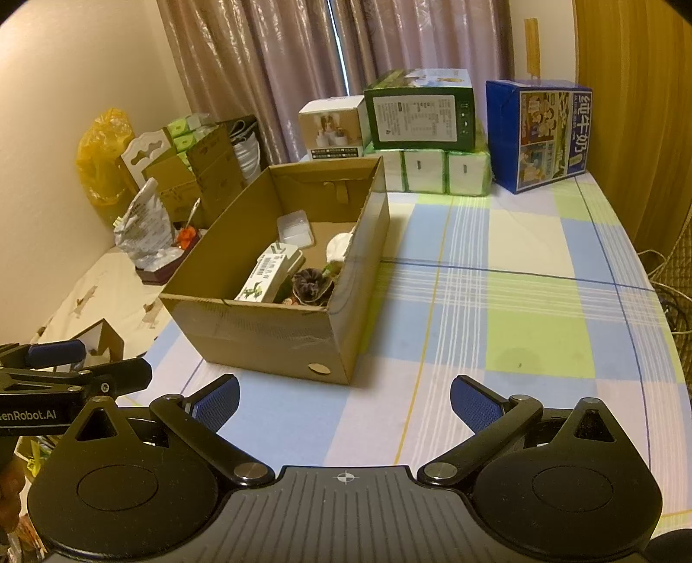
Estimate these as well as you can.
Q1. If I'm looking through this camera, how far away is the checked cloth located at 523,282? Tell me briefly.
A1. Around 16.8 inches.

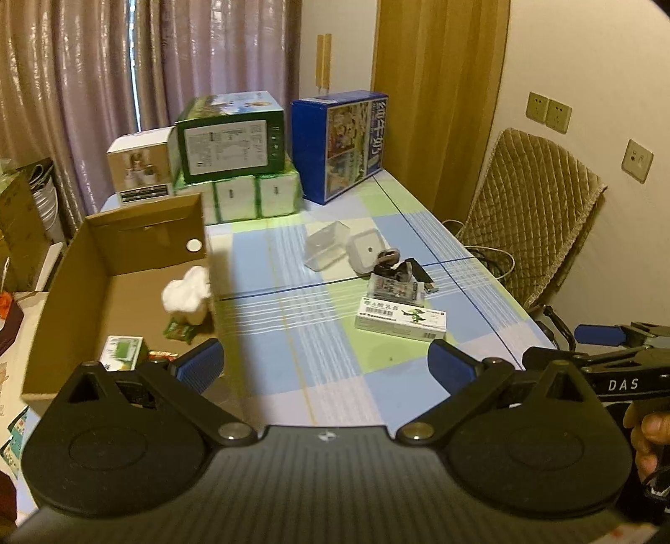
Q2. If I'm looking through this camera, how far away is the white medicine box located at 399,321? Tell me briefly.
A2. Around 16.3 inches.

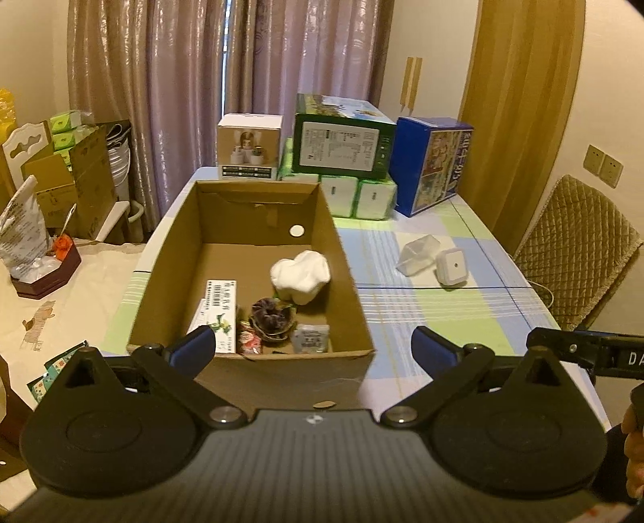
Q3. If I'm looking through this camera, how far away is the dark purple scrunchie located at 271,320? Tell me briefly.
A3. Around 14.8 inches.

